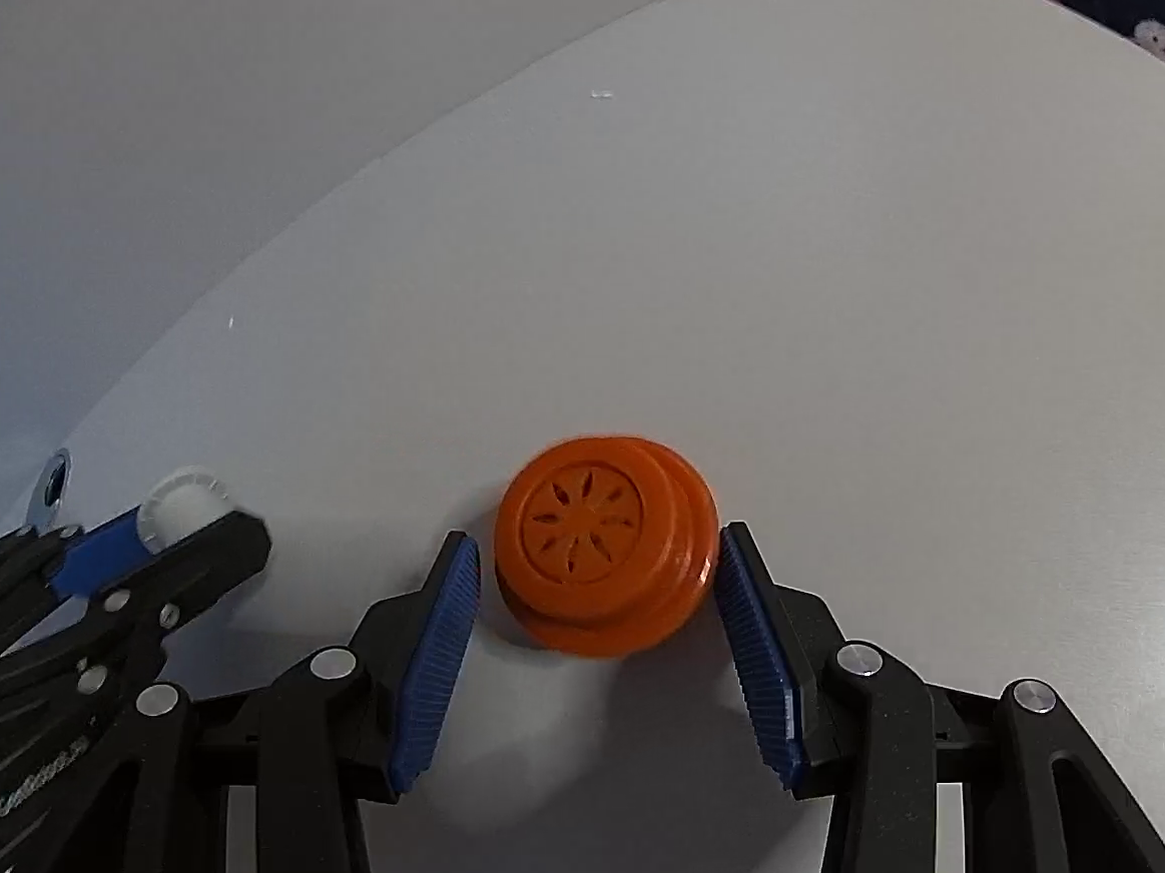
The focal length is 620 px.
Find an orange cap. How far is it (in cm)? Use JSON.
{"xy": [607, 524], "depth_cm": 10.5}
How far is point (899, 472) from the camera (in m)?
0.12
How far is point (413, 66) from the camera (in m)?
0.25
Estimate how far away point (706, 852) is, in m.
0.10
